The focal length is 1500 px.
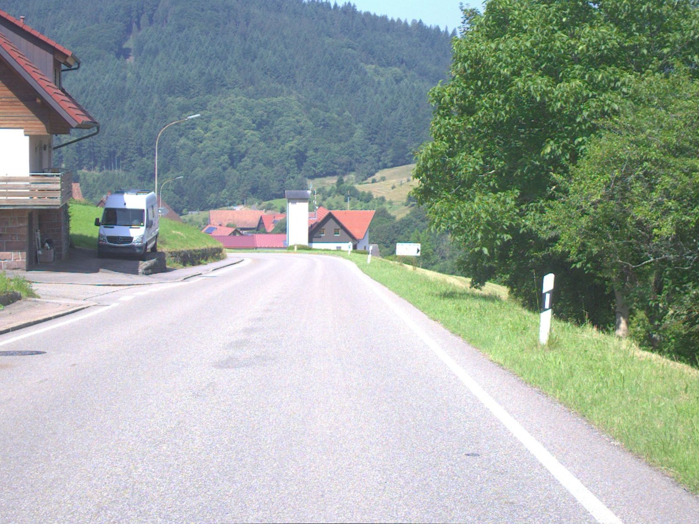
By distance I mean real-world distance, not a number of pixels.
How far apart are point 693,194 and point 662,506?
1690cm

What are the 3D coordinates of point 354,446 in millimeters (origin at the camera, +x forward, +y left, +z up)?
(10803, -32, -1321)

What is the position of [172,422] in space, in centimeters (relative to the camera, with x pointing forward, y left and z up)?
(1212, 143, -129)

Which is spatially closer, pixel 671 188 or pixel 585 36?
pixel 671 188

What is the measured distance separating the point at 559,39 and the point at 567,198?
418cm

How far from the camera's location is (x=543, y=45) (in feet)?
103

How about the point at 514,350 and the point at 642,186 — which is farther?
the point at 642,186

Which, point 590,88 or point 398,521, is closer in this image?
point 398,521

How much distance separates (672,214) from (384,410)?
13.3 metres

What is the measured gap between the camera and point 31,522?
309 inches

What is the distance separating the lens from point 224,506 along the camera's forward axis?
840 cm

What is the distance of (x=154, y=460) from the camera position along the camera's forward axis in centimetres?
1001

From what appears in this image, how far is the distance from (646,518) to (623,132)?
2376cm

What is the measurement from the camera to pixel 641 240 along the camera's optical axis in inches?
1183

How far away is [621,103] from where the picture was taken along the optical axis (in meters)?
30.6

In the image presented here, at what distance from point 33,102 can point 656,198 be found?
31.8 m

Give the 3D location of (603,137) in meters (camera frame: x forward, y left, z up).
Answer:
(31.18, -5.29, 2.56)

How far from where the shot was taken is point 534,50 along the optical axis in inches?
1245

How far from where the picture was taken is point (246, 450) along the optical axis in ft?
34.6

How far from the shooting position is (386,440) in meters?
11.1

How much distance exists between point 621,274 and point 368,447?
19349 millimetres

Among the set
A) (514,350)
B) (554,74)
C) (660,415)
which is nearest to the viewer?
(660,415)

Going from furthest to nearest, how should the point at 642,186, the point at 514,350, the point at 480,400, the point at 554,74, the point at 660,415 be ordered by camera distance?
the point at 554,74 → the point at 642,186 → the point at 514,350 → the point at 480,400 → the point at 660,415
